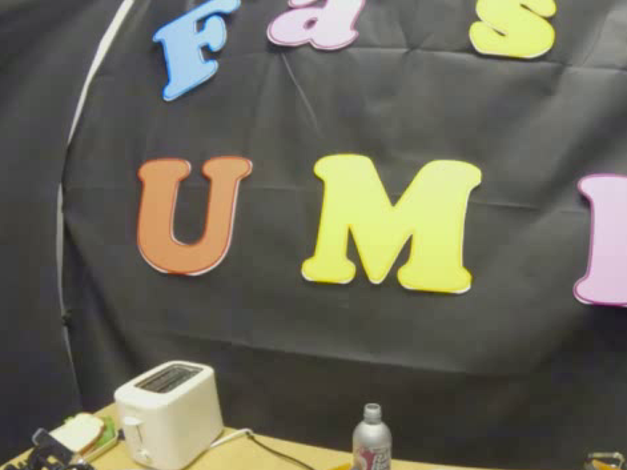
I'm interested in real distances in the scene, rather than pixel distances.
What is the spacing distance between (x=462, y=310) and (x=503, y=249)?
6.13 inches

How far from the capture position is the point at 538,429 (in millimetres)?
688

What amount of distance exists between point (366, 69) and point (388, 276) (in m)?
0.523

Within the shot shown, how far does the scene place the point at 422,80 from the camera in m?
0.857

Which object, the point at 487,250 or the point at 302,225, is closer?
the point at 487,250

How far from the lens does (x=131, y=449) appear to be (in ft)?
2.113

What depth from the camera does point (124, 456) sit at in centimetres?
67.8

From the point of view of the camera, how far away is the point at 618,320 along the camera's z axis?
2.121 ft

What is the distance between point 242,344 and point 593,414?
77.2 centimetres

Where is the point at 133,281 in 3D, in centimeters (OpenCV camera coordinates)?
(-48.2, 10.9, 105.2)

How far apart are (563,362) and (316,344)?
50.6cm

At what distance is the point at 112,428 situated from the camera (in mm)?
746

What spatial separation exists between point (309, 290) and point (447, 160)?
1.333ft

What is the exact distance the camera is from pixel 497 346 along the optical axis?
28.92 inches

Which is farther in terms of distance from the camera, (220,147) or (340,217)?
(220,147)

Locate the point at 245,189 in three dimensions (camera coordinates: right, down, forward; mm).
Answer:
(-157, -117, 961)

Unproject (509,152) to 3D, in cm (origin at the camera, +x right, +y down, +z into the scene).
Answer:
(36.8, -19.6, 77.2)

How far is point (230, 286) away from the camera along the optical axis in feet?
3.113

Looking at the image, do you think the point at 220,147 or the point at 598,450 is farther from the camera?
the point at 220,147

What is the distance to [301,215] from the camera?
0.909m

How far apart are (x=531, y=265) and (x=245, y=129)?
2.356ft
